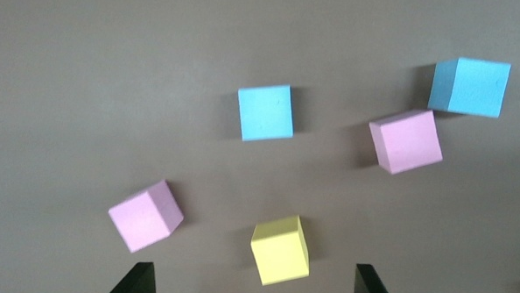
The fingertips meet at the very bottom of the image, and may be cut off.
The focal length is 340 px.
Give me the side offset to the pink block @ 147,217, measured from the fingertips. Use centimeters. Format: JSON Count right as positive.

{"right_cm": -15.4}

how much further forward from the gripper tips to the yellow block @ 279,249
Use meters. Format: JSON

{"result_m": 0.256}

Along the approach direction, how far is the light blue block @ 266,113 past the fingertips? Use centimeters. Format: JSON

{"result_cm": 24.5}

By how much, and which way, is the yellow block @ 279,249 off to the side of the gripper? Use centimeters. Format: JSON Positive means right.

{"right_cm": 1.5}

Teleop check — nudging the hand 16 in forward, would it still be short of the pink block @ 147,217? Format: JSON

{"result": false}

